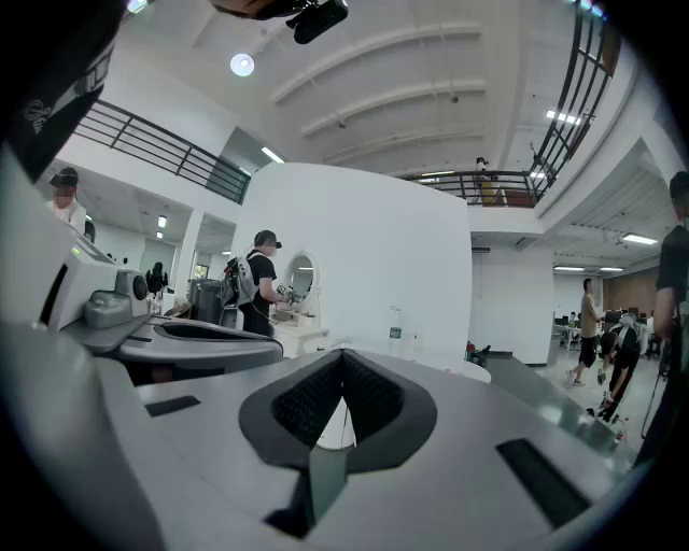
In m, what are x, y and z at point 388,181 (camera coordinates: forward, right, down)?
(1.549, 0.447, -0.928)

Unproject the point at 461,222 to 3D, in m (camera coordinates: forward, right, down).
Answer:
(1.164, 0.971, -0.400)

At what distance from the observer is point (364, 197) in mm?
1648

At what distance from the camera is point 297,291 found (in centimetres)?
193.1

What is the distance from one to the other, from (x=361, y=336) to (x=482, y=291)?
3.02 m

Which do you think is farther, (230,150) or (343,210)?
(230,150)

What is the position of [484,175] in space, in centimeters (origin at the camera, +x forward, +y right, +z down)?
(229.5, 269.9, -182.0)

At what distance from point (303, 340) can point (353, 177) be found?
1850mm

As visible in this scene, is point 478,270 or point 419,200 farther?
point 478,270

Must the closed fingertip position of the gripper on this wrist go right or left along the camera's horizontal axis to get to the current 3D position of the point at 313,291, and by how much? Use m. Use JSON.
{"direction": "left", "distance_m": 0.342}

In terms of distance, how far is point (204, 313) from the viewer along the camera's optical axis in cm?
165.4

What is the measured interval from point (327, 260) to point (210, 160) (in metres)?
4.10

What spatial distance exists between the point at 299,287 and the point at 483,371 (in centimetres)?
188.0

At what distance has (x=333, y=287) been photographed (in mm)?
1644

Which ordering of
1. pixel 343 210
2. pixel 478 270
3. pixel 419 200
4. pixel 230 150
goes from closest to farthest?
pixel 419 200, pixel 343 210, pixel 478 270, pixel 230 150

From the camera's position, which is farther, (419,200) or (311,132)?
(311,132)

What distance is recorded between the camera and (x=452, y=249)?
115.4 cm

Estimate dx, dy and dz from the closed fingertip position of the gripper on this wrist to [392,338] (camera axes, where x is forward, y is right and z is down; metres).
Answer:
(1.034, 0.360, 0.462)

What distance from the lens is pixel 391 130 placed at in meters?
3.56

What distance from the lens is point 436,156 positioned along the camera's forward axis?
395.3 centimetres

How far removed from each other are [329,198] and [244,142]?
407.4cm

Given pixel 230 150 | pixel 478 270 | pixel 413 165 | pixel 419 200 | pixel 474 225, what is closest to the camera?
pixel 419 200

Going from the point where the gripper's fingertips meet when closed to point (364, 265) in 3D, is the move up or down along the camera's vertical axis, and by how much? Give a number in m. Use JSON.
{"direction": "up", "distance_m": 0.096}

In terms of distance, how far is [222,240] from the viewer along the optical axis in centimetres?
378.7

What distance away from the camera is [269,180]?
2954 millimetres

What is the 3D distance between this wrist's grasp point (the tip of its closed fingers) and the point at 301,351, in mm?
1369

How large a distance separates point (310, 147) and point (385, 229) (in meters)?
5.00
